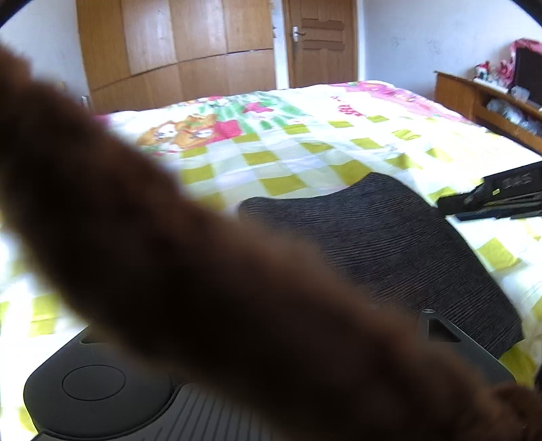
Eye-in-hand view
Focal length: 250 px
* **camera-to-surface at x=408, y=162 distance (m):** 0.380
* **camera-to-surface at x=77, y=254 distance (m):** 0.063
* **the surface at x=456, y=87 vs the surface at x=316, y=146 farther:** surface at x=456, y=87
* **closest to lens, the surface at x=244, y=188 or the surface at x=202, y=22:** surface at x=244, y=188
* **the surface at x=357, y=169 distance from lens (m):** 0.363
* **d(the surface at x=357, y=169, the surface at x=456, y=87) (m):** 1.452
